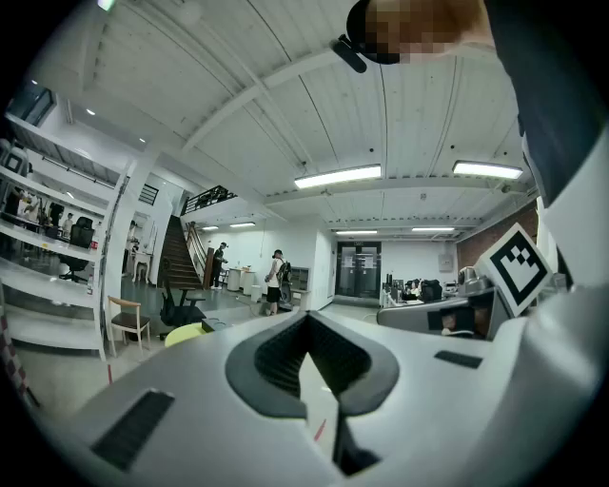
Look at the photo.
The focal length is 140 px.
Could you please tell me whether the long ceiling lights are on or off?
They are on.
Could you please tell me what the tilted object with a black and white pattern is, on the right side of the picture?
It is a square black and white fiducial marker.
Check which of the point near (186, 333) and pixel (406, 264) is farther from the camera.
pixel (406, 264)
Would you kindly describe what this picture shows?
A fisheye view over a gripper shows a large, white-walled indoor space with a staircase, shelving, a wooden chair and a few people standing in the background.
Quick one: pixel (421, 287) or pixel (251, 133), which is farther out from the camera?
pixel (421, 287)
